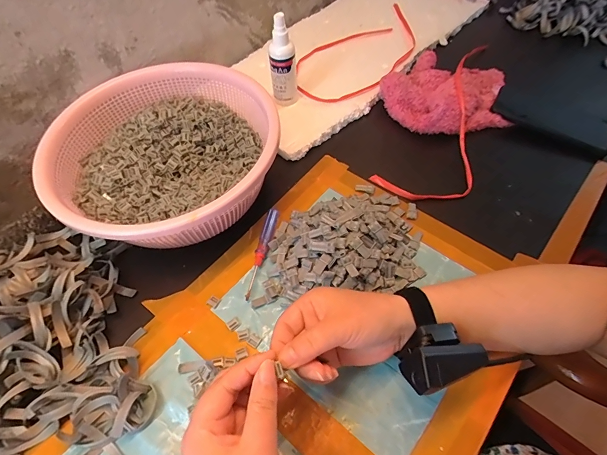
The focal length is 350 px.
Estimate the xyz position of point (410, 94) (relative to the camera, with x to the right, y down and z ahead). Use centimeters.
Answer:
(15.8, -19.6, 51.5)

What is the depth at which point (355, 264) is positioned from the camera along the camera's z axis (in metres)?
0.381

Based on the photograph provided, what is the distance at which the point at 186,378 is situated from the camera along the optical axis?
35.5 centimetres

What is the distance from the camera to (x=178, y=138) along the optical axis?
48.2cm

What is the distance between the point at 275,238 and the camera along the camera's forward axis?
1.450 feet

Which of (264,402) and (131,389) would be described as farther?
(131,389)

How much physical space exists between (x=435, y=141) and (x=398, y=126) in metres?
0.060

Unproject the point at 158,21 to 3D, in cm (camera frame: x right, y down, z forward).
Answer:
(-20.1, -28.4, 48.2)

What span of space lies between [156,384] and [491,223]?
43.4 centimetres

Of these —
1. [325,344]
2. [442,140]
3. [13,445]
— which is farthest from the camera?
[442,140]

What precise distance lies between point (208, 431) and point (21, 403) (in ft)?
0.808

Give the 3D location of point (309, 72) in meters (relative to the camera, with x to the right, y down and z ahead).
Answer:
(0.010, -0.268, 0.605)

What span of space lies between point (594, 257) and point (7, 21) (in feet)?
4.183

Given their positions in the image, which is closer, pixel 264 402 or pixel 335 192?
pixel 264 402

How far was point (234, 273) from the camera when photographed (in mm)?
421

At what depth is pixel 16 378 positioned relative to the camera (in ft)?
1.123

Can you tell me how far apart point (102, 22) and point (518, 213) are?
1.877ft

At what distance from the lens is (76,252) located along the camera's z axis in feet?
1.437

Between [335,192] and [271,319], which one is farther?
[335,192]

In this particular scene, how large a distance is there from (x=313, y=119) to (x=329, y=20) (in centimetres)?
26.4

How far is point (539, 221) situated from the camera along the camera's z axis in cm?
43.6

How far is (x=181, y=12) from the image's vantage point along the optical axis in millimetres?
504

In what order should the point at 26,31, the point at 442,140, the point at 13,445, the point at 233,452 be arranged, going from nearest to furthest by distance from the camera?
the point at 233,452
the point at 13,445
the point at 26,31
the point at 442,140
